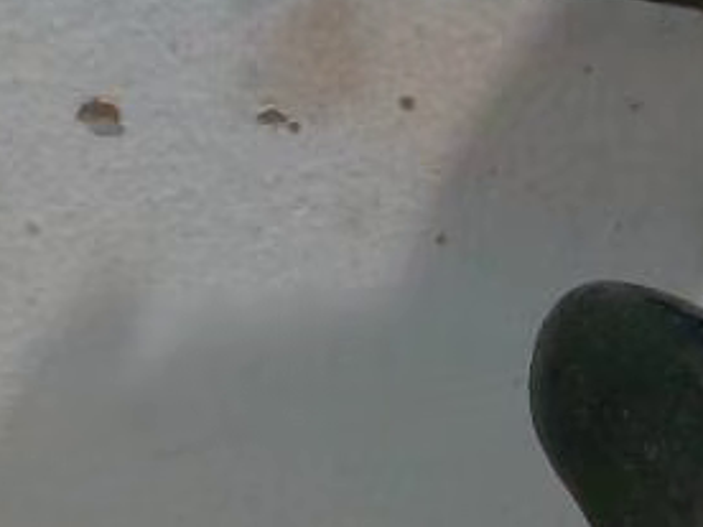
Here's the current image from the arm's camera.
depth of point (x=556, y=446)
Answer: Roughly 4.2 inches
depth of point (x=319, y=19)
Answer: Roughly 7.9 inches
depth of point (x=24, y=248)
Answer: Roughly 7.9 inches
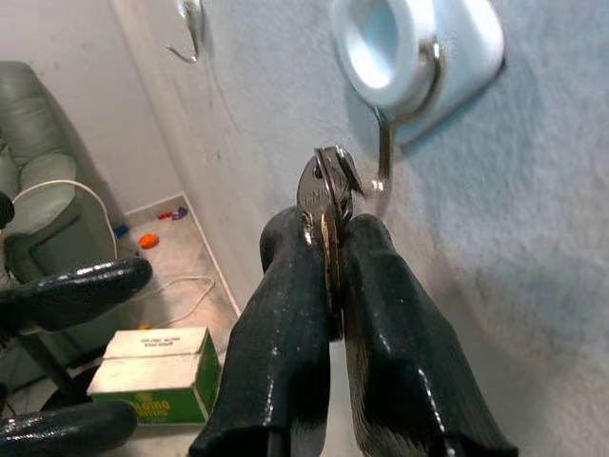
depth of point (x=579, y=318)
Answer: Roughly 3.5 inches
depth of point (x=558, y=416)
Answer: Roughly 4.2 inches
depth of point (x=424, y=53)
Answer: Roughly 3.5 inches
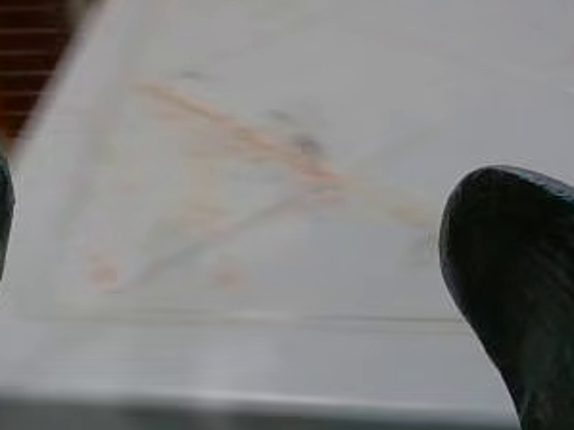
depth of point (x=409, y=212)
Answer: Roughly 10.9 inches
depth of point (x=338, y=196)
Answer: Roughly 11.1 inches
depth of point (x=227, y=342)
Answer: Roughly 9.0 inches
